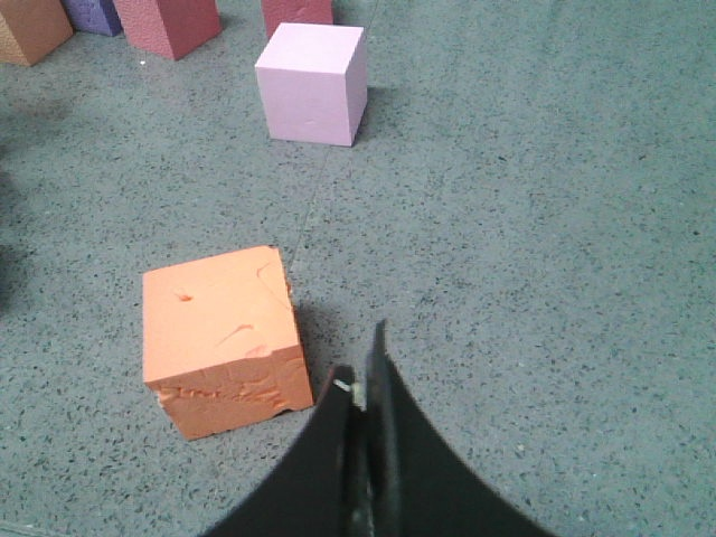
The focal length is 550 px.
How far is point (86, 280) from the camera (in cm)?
33.5
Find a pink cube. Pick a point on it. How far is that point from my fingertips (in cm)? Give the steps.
Where the fingertips would meet: pixel (368, 406), depth ≈ 11.7 cm
Pink cube: pixel (168, 28), depth ≈ 47.3 cm
Ahead = object depth - fingertip depth = 47.3 - 11.7 = 35.6 cm
Right of the fingertips ≈ -16.1 cm
Down from the fingertips ≈ -22.5 cm
Straight-line distance = √(ahead² + right² + down²) = √(35.6² + (-16.1)² + (-22.5)²) = 45.1 cm
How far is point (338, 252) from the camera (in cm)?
33.9
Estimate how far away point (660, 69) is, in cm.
44.9
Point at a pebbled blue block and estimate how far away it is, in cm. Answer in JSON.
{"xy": [85, 21], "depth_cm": 52.5}
